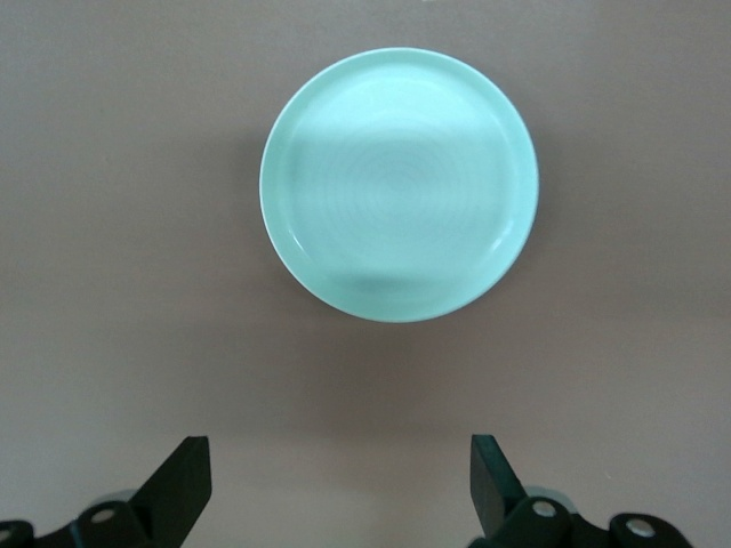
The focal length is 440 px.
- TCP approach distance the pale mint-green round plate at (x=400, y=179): 0.155 meters
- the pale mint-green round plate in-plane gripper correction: right by 0.032 meters / up by 0.118 meters
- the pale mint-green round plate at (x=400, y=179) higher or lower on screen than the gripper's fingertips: higher
